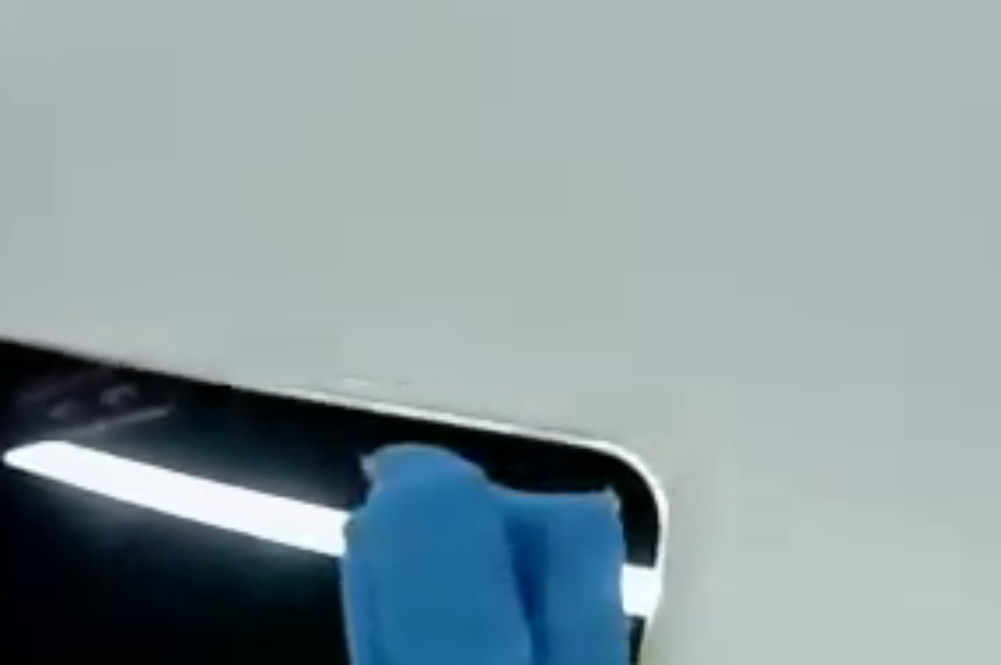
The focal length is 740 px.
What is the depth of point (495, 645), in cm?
10.6
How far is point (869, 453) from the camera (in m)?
0.137
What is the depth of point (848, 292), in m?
0.153
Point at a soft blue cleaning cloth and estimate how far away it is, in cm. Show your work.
Location: (481, 586)
Edges: (344, 617), (621, 617)
Apparent span = 621 - 344 = 277 px
Real span ≈ 4.4 cm
Depth = focal length × real span / apparent span = 740 × 4.4 / 277 = 11.8 cm
